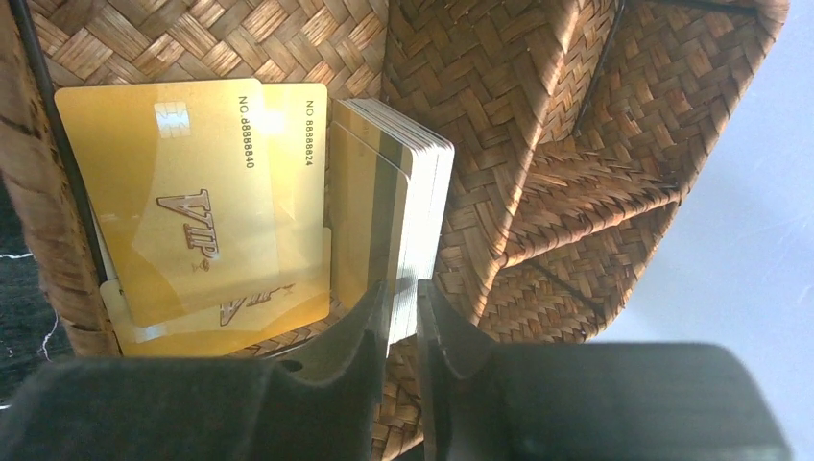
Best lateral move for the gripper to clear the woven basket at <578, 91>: left.
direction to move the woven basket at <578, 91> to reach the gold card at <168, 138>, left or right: left
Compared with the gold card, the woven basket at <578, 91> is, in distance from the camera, farther.
